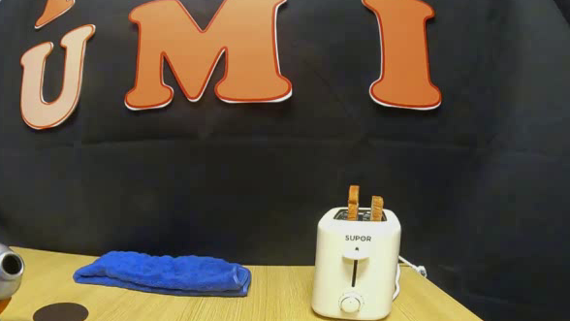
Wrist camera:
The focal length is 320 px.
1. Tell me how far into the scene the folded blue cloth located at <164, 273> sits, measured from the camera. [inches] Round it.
21 inches.
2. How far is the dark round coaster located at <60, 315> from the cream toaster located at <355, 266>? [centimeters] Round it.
48 centimeters.
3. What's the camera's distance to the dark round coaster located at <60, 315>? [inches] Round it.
13 inches.
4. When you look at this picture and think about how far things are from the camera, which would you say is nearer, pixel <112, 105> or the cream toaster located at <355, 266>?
The cream toaster located at <355, 266>.
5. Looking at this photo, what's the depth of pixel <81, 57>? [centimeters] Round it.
67 centimeters.
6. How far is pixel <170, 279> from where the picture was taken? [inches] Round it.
20 inches.
